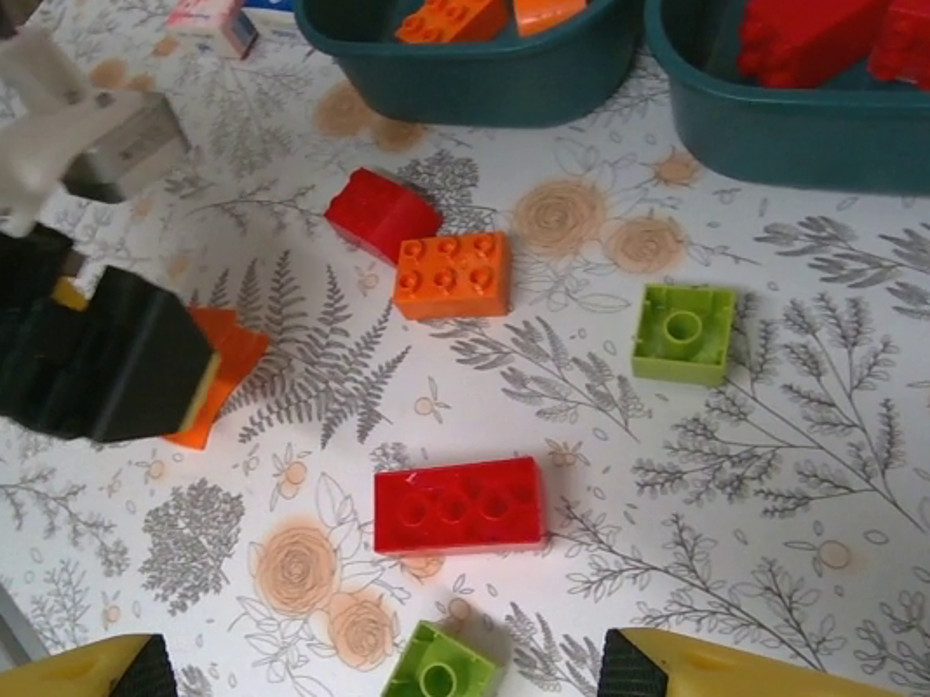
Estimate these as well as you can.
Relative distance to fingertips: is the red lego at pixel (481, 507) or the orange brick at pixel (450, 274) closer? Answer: red lego
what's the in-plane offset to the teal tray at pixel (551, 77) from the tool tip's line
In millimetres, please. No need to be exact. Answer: right: 73, then up: 76
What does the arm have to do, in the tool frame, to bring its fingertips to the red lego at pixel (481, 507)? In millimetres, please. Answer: right: 38, then down: 70, then forward: 142
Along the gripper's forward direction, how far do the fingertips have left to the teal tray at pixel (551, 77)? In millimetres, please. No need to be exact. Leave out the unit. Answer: 247
